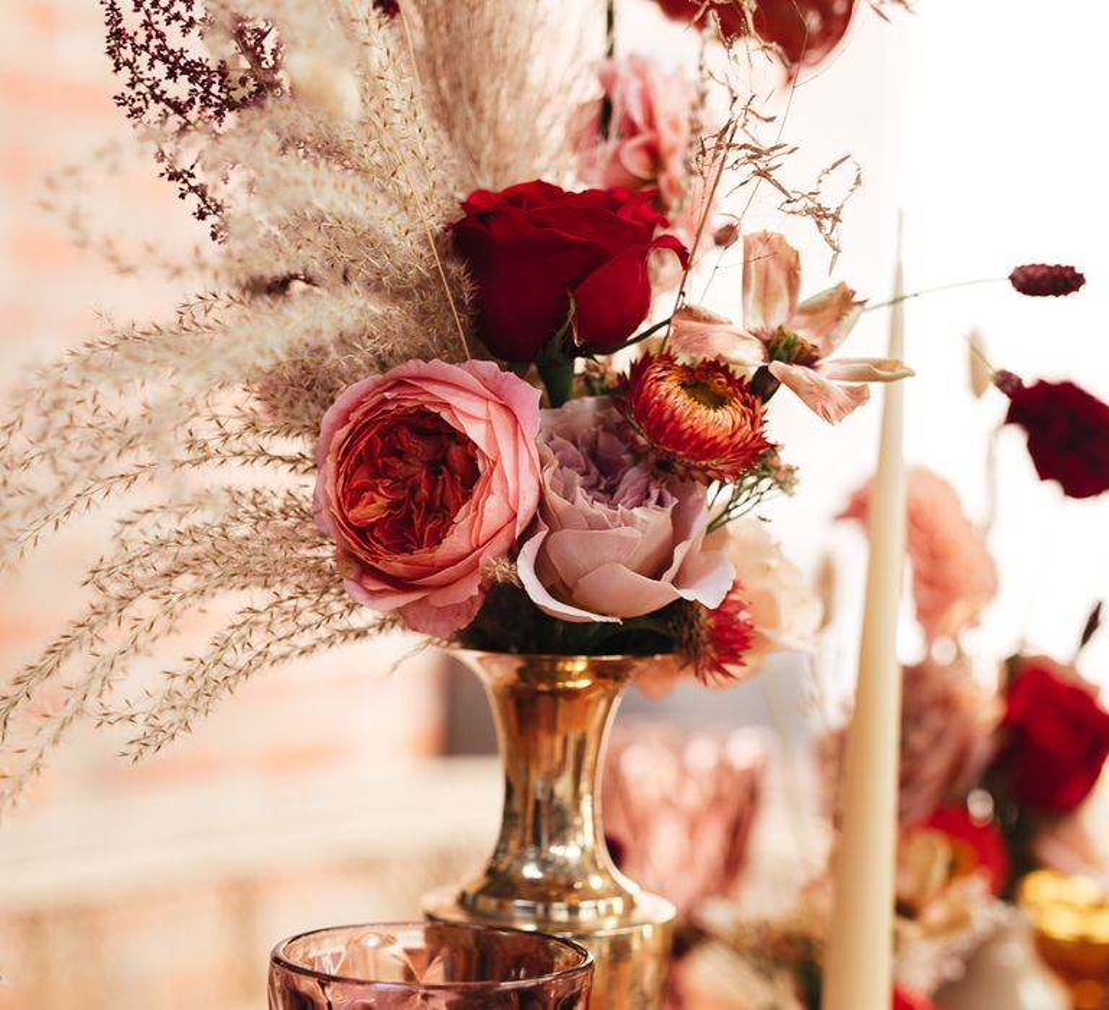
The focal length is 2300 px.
- Camera distance of the brass vase at (x=563, y=826) in centimetres? Just the number.
= 74.9
- Less than 200 centimeters from the camera: is that where the coral peony bloom at (x=426, y=485) is?
= Yes.
- What distance is the pink dried flower at (x=790, y=335) from the camera at in centimetres? Just the number.
= 70.6
- is the point at (x=497, y=348) closer than 34 centimeters to the camera
= No.
- Tell me the distance from the camera to the red rose at (x=560, y=263). Report lengths in centimetres. Just the number.
= 69.1
- For this image, determine the depth of the point at (x=565, y=821). Report lengths in centimetres. Just the number.
= 75.0
- Give the depth of the point at (x=474, y=570) relative to the camera. Report lengths in centimetres. Just the number.
= 66.8
